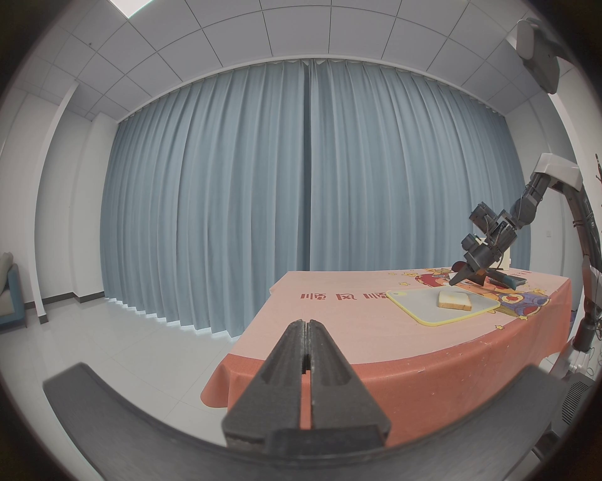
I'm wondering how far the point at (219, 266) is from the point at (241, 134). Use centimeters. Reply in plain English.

The distance of the point at (241, 134) from the point at (219, 266) is about 115 centimetres.

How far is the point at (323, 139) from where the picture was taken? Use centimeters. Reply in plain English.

The depth of the point at (323, 139) is 117 centimetres.

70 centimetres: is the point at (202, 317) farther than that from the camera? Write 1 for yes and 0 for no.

1

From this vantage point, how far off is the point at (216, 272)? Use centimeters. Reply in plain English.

The distance from the camera to the point at (216, 272) comes out to 124 centimetres.

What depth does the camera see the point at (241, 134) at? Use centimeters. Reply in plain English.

The distance from the camera to the point at (241, 134) comes out to 122 centimetres.

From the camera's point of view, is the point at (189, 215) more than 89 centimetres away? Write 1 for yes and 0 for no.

1

